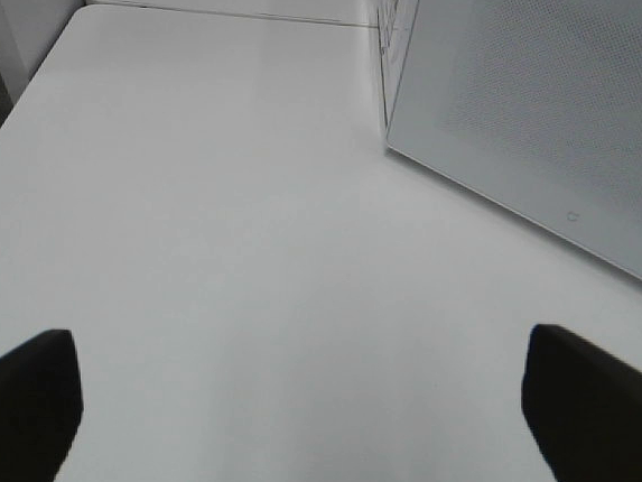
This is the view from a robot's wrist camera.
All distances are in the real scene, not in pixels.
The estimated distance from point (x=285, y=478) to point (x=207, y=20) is 53.3 centimeters.
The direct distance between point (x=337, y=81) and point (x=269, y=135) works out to 11.9 centimeters.
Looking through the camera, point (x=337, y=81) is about 59.9 centimeters away.
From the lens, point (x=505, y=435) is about 36.2 centimeters away.
